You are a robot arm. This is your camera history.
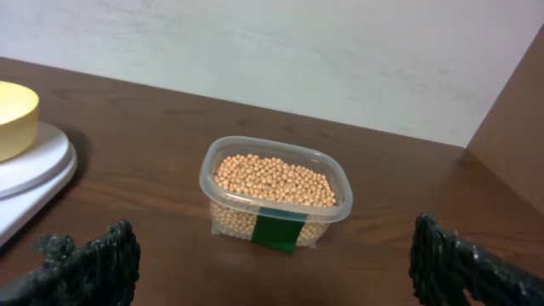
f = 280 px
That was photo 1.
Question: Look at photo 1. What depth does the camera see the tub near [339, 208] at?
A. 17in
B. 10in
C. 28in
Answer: B

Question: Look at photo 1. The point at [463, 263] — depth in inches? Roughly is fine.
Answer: 3in

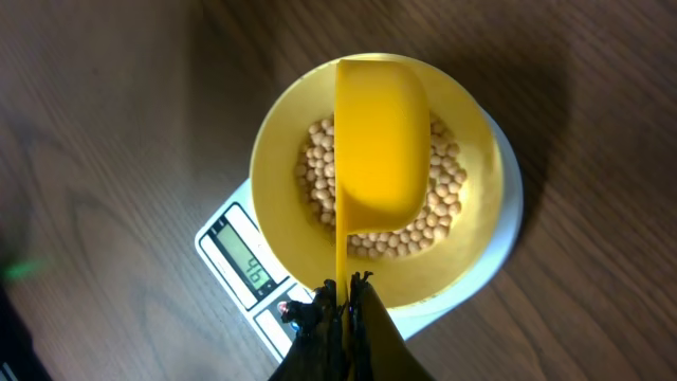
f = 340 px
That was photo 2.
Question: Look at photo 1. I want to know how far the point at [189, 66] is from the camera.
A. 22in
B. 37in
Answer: A

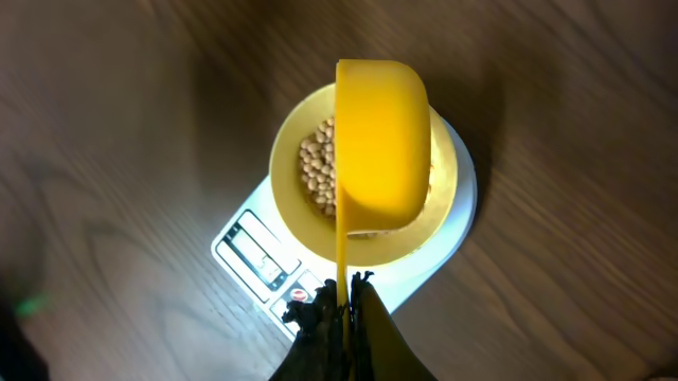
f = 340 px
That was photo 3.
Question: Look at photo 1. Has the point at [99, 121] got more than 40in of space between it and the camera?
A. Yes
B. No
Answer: B

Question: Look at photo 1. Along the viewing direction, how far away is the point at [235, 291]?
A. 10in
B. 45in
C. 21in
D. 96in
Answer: A

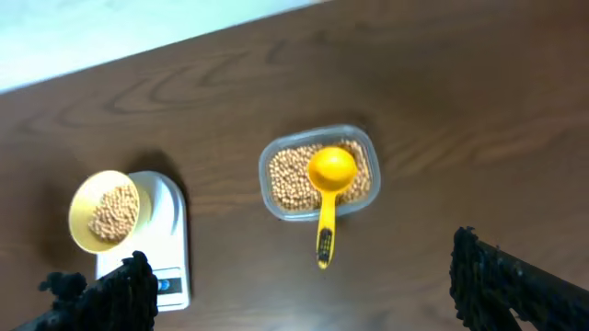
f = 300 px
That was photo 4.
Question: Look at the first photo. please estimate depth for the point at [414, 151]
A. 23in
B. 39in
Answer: A

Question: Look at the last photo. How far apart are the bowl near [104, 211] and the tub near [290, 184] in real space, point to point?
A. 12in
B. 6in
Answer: A

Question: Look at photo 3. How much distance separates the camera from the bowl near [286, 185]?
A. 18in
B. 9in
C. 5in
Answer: B

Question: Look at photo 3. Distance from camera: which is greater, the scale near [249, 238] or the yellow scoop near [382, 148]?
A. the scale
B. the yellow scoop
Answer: A

